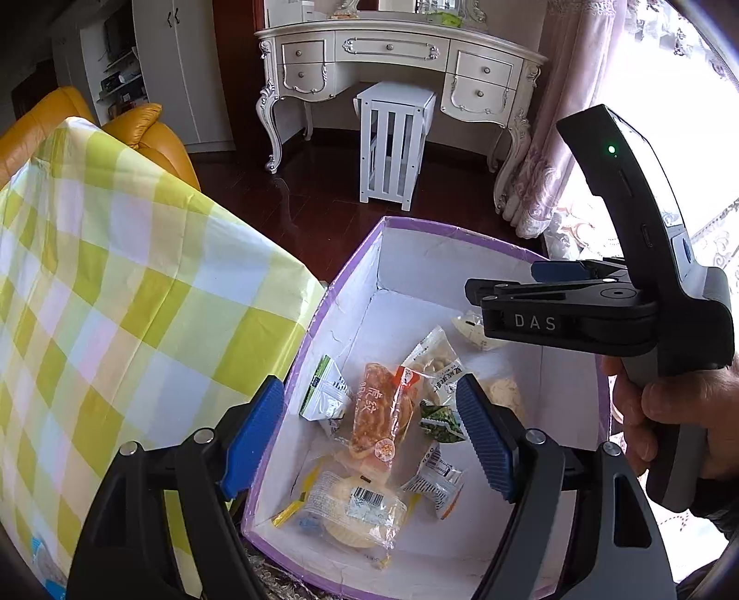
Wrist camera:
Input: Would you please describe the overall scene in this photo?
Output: A box with a purple rim holds several packaged food items, with gripper jaws in the foreground and a hand holding a black device marked DAS on the right. A checked cloth covers a surface on the left. Behind them are an ornate white dressing table, a white slatted stool and a pinkish curtain on a dark, shiny floor.
Input: Camera-to-orange bread packet at (379, 416) range? Report lengths in cm. Just the number.
Output: 23.3
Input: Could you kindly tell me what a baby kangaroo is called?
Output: A joey
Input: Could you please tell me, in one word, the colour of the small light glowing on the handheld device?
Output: Green
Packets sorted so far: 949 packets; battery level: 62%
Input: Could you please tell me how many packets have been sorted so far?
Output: 949 packets
